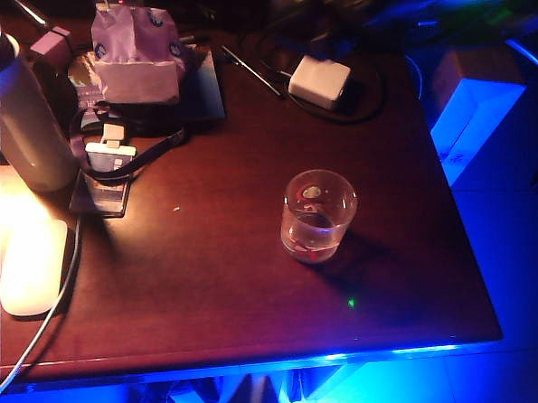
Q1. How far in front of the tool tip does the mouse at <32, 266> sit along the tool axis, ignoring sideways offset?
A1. 296 millimeters.

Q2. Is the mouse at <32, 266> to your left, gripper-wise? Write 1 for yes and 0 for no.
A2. 1

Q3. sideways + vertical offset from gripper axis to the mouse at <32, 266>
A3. Left: 279 millimeters, down: 182 millimeters.

